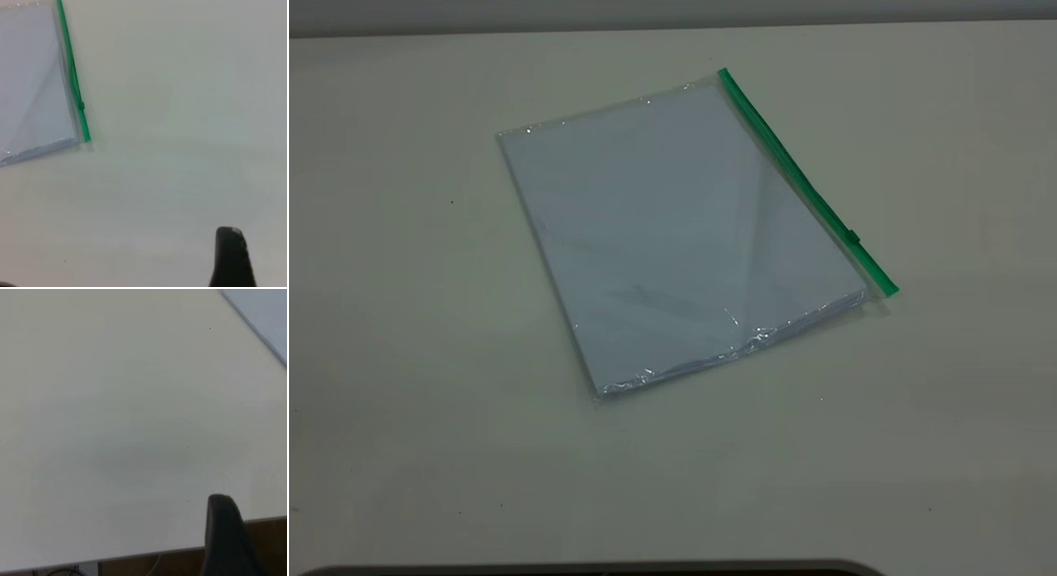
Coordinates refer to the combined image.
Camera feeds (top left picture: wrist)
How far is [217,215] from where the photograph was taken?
483 millimetres

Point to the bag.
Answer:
(13,86)

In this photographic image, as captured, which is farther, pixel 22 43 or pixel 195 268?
pixel 22 43

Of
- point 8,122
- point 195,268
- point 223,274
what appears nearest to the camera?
point 223,274

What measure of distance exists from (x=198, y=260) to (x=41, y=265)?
17.9 centimetres

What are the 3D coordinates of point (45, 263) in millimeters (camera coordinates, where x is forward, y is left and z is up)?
(454, 111, -137)

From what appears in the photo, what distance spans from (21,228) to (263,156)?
32.3 centimetres

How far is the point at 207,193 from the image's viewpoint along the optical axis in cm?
49.8

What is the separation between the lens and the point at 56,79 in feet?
1.945

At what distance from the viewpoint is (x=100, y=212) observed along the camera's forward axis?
0.485 metres

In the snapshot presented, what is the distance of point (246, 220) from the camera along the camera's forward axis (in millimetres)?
478

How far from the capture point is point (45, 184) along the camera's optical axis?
50.6 cm

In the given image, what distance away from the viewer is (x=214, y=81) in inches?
23.36

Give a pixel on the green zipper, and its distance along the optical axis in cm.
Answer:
(71, 74), 59.7 cm

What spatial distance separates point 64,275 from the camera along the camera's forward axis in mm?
447

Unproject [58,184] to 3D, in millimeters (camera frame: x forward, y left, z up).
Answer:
(506, 108, -52)

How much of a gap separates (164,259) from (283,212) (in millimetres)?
161

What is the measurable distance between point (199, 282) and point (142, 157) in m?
0.174

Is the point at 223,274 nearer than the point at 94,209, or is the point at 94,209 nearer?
the point at 223,274
